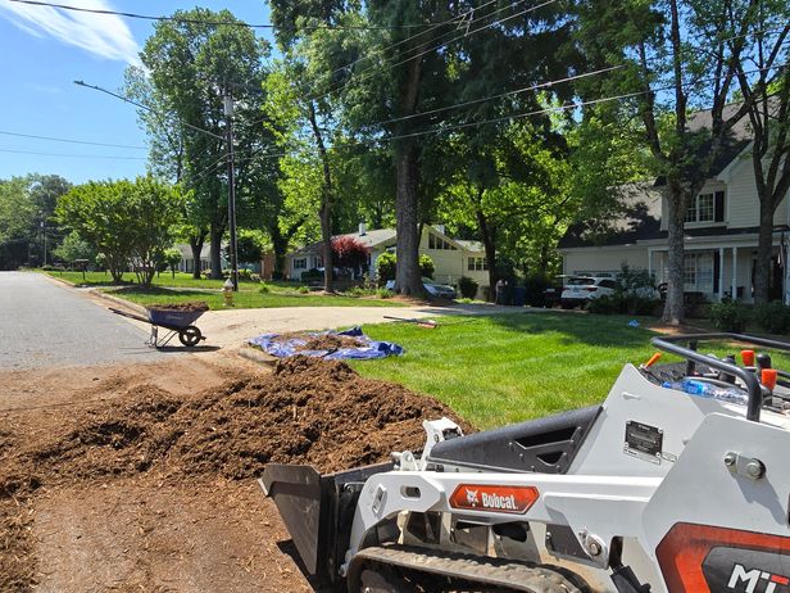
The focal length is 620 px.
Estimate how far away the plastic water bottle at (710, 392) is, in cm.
213.6
